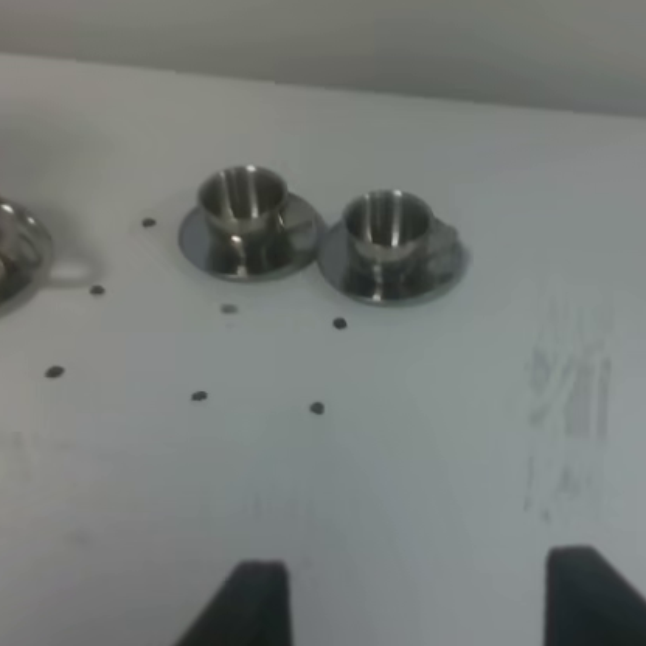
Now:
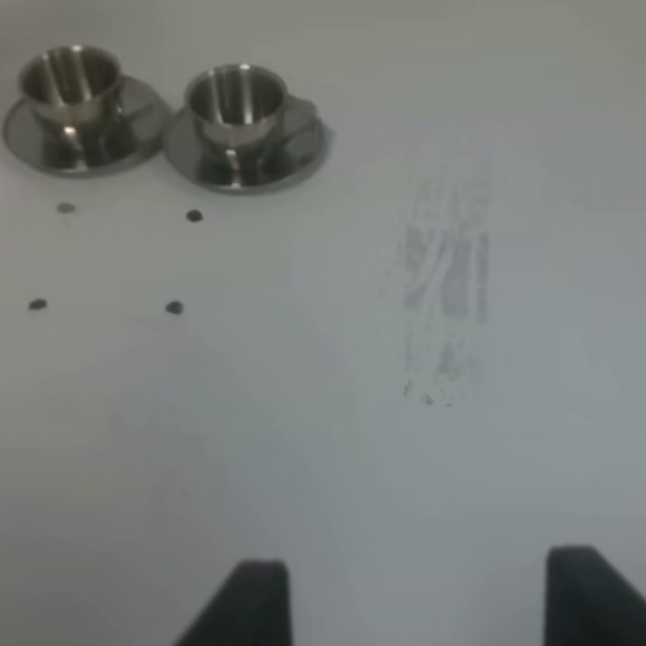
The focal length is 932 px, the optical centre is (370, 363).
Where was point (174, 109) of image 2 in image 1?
[330, 225]
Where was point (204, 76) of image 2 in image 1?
[360, 199]
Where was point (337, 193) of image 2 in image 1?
[471, 311]
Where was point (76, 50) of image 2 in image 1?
[250, 170]
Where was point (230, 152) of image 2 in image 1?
[376, 268]
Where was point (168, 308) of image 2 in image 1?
[311, 408]
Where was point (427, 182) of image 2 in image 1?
[556, 306]
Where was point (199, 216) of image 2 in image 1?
[344, 324]
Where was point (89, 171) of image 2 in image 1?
[249, 277]
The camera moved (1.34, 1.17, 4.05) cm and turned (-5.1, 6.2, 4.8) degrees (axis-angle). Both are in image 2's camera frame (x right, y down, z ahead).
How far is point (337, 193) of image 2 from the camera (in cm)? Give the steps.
Same point in image 1: (471, 311)
Lens distortion: small
With the camera's turn undone = (471, 311) rotated by (5.1, -6.2, -4.8) degrees = (362, 224)
Disparity in y = 224 - 193 = 31 px
Pixels from centre = 224 - 363 = -139 px
Depth = (focal length · move down - pixels from centre · move ahead) / disparity = (932 · 1.17 - (-139) · 4.05) / 31 = (1090.44 - (-562.95)) / 31 = 1653.39 / 31 = 53.3 cm
